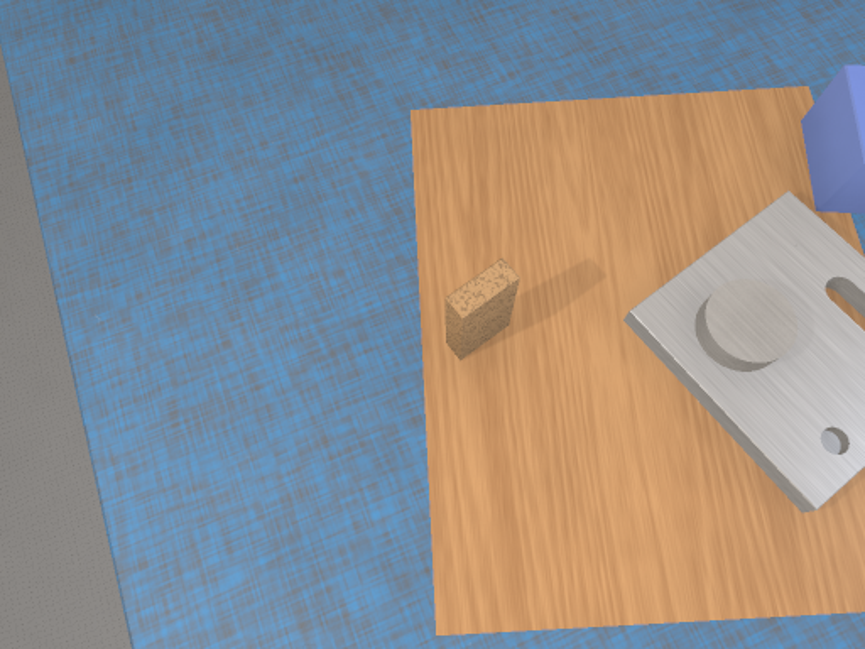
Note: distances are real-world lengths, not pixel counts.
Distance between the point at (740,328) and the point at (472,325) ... 12.1 cm
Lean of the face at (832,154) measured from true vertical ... 0°
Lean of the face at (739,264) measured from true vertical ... 90°
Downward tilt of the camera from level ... 69°
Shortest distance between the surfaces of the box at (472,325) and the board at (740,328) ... 5.7 cm
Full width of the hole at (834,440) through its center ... 1.2 cm
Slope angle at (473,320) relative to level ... 89°
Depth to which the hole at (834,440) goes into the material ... 0.7 cm
